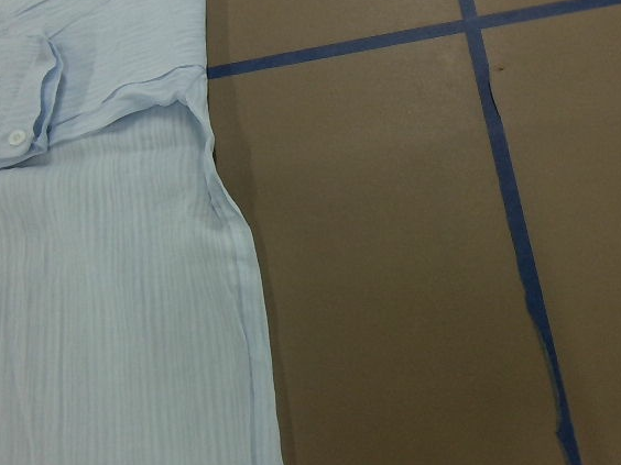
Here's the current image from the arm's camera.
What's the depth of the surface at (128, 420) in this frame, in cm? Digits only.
30.1
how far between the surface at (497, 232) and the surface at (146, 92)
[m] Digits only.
0.245
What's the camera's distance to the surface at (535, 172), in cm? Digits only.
30.0
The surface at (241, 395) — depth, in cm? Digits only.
29.4
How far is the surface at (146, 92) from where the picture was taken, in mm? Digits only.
347
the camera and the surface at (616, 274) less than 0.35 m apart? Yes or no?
Yes.
